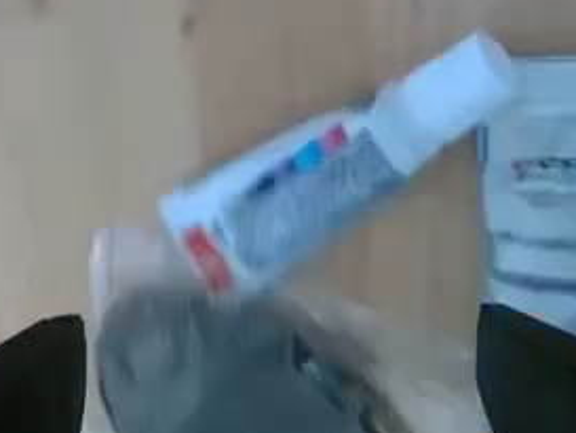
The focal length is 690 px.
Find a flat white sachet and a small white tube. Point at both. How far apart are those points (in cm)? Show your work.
Flat white sachet: pixel (568, 203), depth ≈ 13.3 cm
Small white tube: pixel (344, 170), depth ≈ 15.4 cm
Gap across the image ≈ 4.1 cm
Depth gap = 15.4 - 13.3 = 2.1 cm
Total distance = √(gap across the image² + depth gap²) = √(4.1² + 2.1²) = 4.6 cm
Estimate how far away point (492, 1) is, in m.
0.143
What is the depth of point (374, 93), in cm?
16.1
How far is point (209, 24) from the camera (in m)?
0.176
